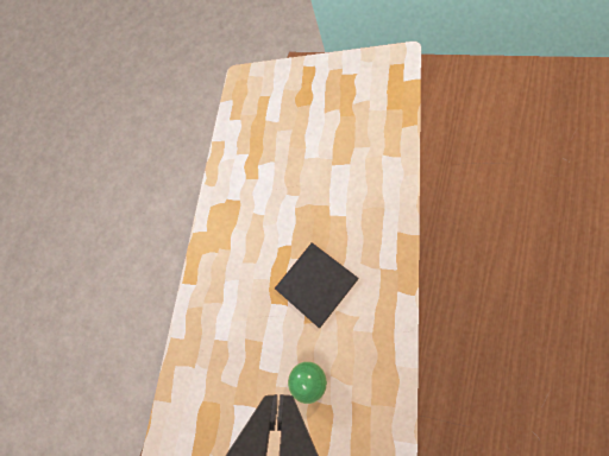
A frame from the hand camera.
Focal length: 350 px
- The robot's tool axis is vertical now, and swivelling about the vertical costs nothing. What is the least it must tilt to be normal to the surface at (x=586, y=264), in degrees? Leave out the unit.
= 0
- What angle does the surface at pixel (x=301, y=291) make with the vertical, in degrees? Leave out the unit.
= 90
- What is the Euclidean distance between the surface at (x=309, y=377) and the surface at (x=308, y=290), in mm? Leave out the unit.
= 103
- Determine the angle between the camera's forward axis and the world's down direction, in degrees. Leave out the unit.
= 25
